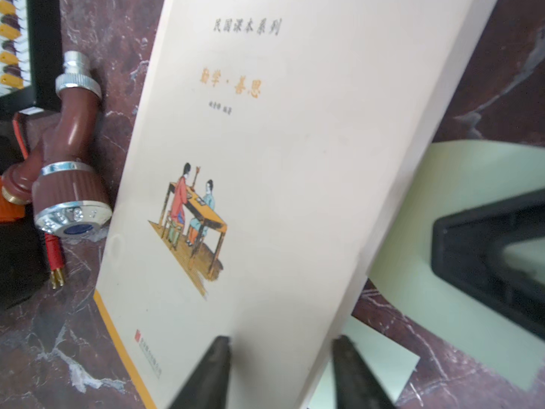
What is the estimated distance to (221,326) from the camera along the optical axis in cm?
11.5

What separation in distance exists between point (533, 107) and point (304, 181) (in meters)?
0.086

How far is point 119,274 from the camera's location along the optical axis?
6.84 inches

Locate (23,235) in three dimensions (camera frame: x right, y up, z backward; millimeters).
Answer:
(-191, -22, -200)

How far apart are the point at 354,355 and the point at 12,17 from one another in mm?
301

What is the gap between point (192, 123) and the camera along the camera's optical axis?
0.134 meters

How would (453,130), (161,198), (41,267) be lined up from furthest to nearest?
(41,267) > (161,198) > (453,130)

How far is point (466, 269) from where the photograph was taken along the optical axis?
2.44 inches

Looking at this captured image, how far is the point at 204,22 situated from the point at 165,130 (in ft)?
0.191

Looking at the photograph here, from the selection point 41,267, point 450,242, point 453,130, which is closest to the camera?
point 450,242

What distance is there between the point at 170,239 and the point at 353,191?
0.107 metres

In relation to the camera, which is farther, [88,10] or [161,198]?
[88,10]

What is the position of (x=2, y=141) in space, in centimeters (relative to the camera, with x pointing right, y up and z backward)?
(-22.2, 4.9, -21.4)

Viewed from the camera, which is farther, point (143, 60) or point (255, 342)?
point (143, 60)

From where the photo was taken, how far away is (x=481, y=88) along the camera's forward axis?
3.62 inches

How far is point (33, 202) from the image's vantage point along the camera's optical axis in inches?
6.09

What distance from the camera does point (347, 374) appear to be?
75mm

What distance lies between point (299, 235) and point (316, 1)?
0.080 meters

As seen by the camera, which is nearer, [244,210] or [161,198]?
[244,210]

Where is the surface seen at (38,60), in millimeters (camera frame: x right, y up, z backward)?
(-169, 98, -188)

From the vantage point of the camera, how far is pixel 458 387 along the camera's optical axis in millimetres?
100

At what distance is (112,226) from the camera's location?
182 mm

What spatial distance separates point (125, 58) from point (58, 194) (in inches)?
3.63
